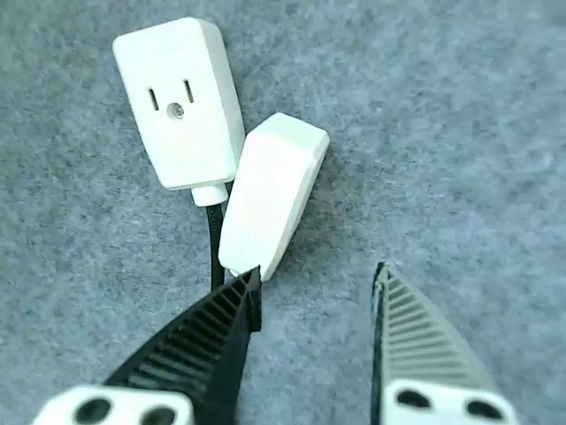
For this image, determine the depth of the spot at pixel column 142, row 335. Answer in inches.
Roughly 7.3 inches from the viewpoint.
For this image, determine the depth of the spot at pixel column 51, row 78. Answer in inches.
Roughly 5.9 inches from the viewpoint.
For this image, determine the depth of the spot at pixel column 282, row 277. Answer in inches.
Roughly 6.3 inches from the viewpoint.
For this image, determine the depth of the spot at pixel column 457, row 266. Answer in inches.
Roughly 5.7 inches from the viewpoint.
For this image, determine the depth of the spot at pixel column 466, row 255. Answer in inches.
Roughly 5.6 inches from the viewpoint.
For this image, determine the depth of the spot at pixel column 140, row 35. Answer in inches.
Roughly 4.6 inches from the viewpoint.
